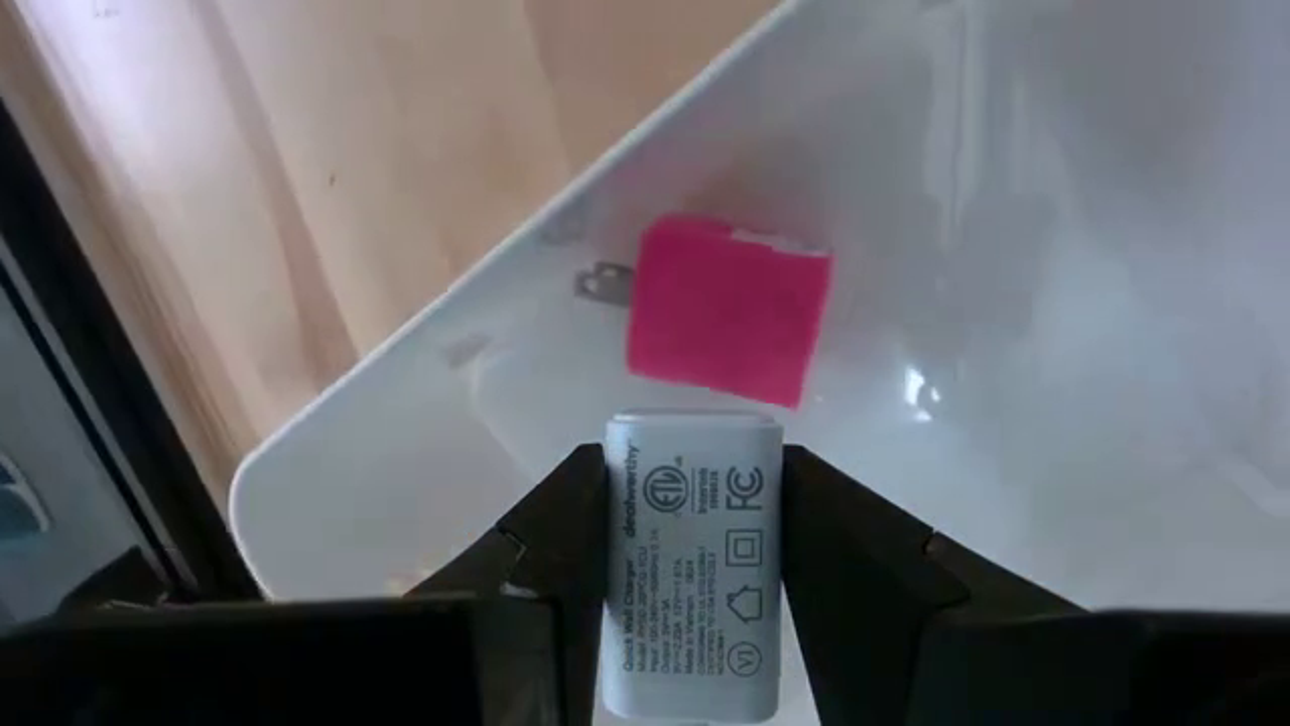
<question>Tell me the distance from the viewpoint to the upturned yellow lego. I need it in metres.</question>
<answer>Not found</answer>
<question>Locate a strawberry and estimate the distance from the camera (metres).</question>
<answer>Not found</answer>
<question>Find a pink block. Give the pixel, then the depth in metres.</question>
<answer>[726, 311], 0.15 m</answer>
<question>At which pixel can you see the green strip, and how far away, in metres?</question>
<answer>Can't see any green strip</answer>
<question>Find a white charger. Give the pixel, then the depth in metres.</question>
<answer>[690, 565], 0.09 m</answer>
